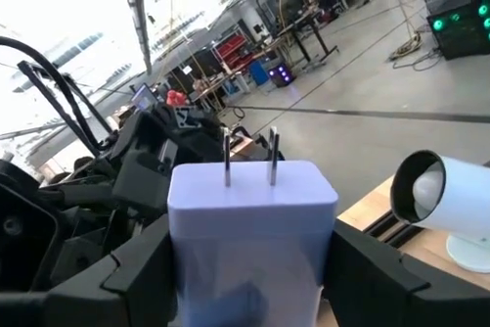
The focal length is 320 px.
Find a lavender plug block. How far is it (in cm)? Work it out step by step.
Position in the image: (250, 244)
Edge pixels: (175, 252), (326, 252)
Size in pixels = 326 − 175 = 151 px
Actual size ≈ 4.2 cm
Depth = focal length × actual size ÷ size in pixels = 320 × 4.2 ÷ 151 = 8.9 cm
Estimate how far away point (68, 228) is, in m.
0.159
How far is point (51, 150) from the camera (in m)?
4.765
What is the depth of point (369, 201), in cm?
74.5
